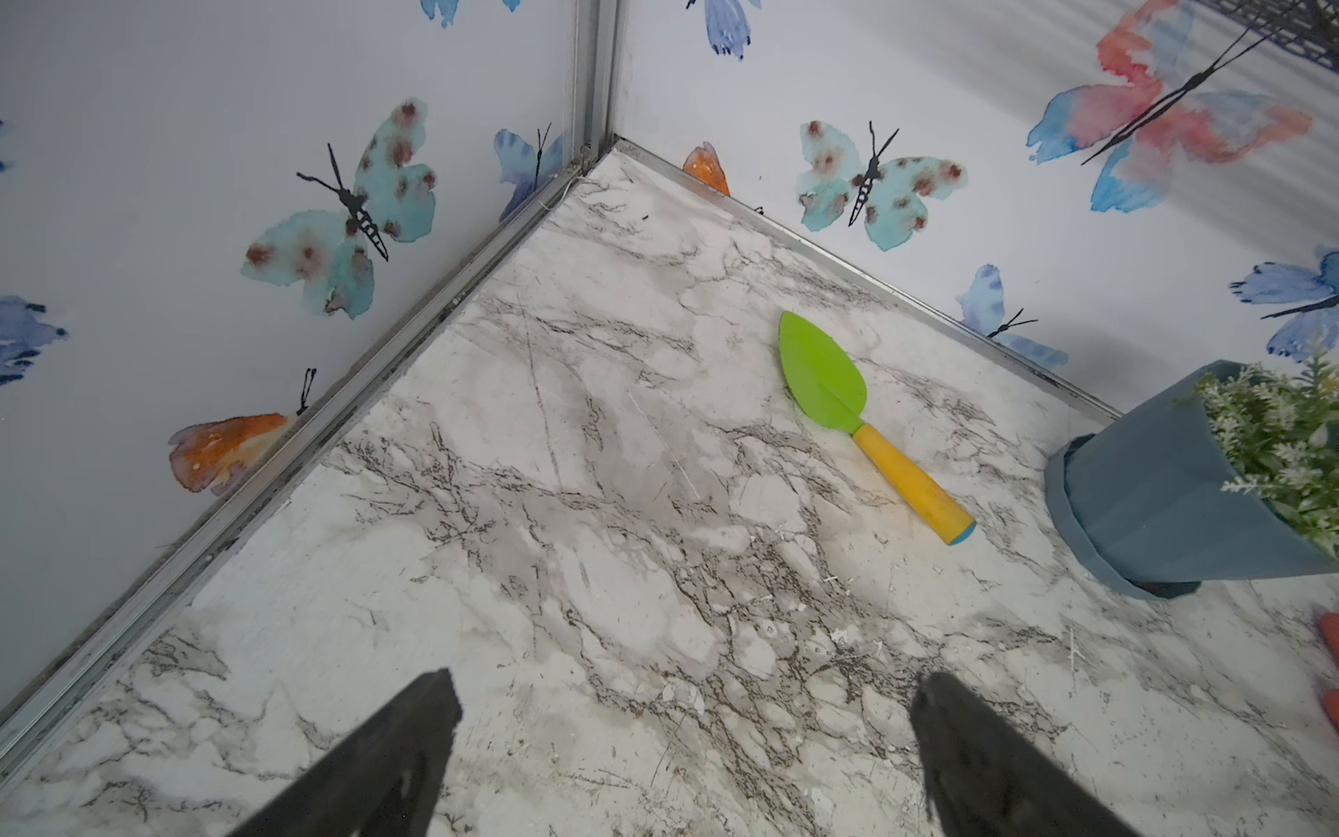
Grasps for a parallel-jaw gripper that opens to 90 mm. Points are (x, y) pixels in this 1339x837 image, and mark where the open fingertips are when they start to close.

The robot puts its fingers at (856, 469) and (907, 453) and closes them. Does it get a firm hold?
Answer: Yes

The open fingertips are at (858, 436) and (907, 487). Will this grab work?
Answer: No

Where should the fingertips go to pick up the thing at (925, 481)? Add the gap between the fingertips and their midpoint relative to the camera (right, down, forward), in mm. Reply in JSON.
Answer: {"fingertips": [[778, 395], [870, 394]], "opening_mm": 87, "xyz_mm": [126, -25, 395]}

